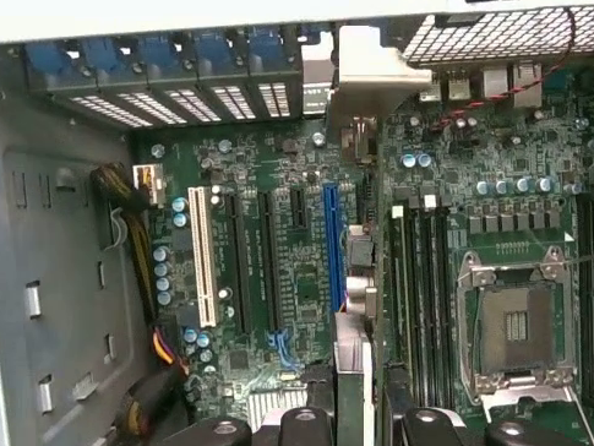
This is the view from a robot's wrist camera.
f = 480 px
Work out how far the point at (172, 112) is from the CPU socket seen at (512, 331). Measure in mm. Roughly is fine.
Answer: It comes to 249 mm.
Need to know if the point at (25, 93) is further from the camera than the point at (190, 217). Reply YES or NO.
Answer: NO
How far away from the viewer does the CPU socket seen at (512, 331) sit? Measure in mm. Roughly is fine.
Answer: Depth: 306 mm.
